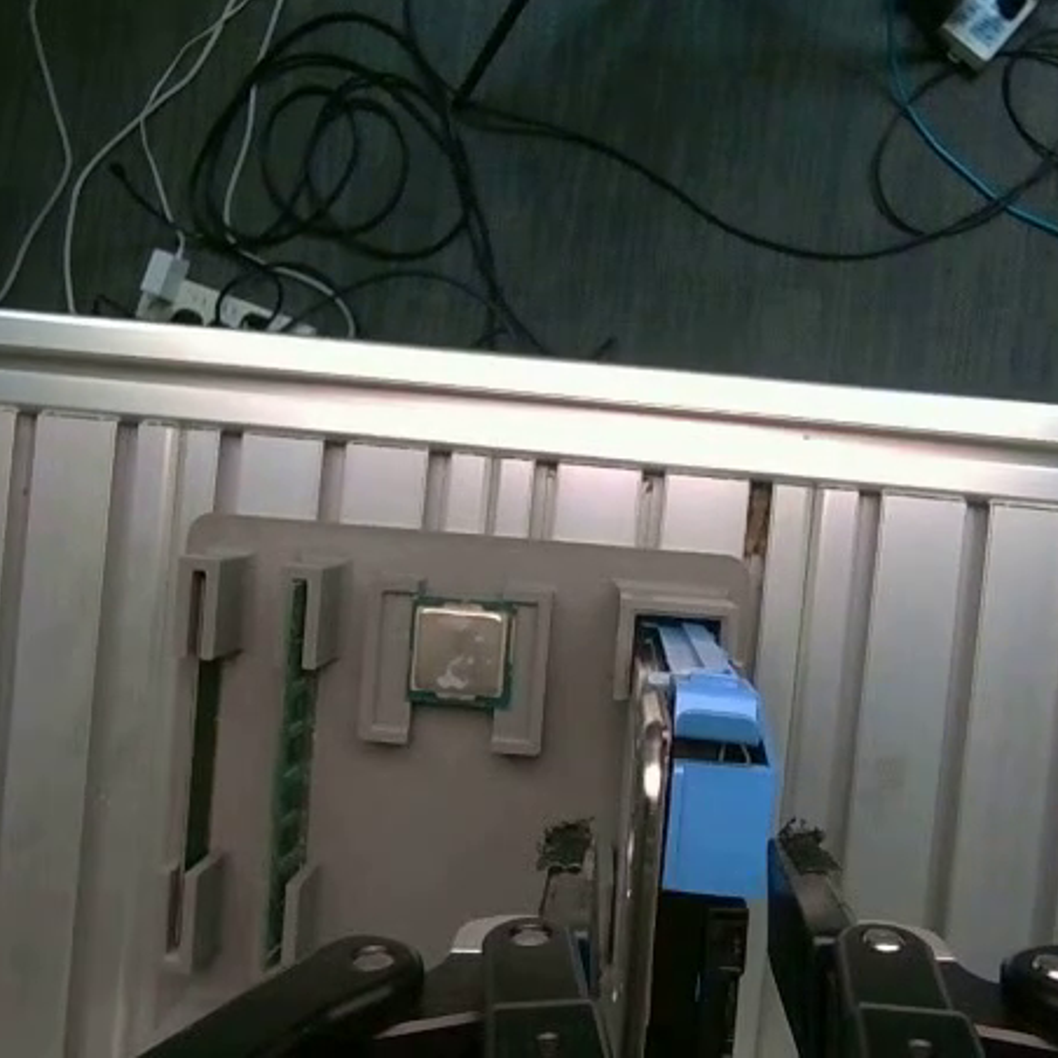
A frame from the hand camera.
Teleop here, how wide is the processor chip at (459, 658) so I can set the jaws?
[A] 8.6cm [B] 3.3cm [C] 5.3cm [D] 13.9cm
[B] 3.3cm
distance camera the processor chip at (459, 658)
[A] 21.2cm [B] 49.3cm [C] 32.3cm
[C] 32.3cm
